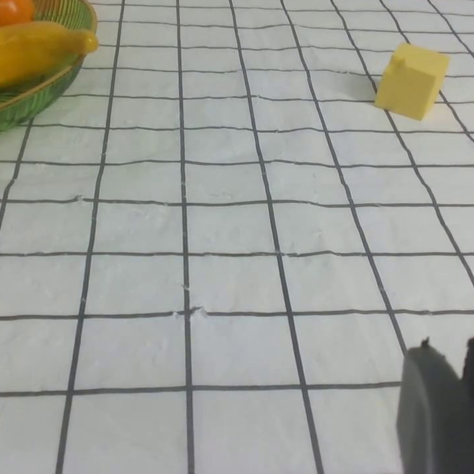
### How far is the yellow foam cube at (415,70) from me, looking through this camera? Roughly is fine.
16 in

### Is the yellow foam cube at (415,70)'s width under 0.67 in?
nope

